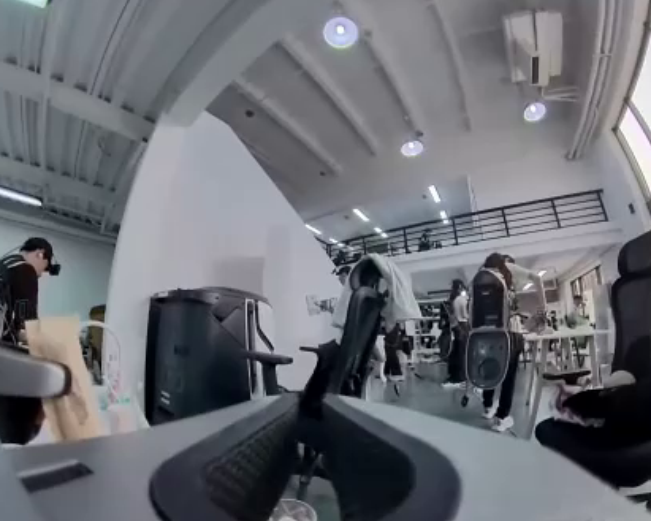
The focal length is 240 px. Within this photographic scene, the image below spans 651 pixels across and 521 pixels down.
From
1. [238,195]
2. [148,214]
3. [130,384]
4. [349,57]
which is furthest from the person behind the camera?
[349,57]

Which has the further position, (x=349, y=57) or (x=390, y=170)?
(x=390, y=170)

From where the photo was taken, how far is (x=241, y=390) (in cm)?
115.4

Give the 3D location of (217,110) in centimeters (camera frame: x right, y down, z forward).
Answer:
(-244.6, -355.9, 479.9)

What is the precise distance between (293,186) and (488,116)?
5.566 m

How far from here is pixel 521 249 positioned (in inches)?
159.45

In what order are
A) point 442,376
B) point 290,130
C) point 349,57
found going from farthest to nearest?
point 290,130 → point 349,57 → point 442,376

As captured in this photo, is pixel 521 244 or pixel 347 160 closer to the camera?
pixel 521 244

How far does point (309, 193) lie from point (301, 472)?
25.056 feet

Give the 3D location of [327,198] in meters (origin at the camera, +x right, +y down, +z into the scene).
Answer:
(0.060, -1.993, 7.602)

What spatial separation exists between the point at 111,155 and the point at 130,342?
2270mm

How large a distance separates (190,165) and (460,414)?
3.911 m

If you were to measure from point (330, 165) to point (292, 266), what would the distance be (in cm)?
521.8

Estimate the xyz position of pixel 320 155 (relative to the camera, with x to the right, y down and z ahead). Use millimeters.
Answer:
(-110, -2887, 6348)

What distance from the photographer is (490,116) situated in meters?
4.561

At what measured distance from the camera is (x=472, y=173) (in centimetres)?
525.5

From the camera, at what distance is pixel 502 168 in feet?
15.689

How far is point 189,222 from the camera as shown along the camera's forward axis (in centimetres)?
227.8

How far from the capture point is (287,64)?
427.0 cm

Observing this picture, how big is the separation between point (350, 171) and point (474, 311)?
635.2 centimetres

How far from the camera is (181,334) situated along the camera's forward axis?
107.9 centimetres

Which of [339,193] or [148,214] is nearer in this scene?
[148,214]

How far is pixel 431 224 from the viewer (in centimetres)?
579.9
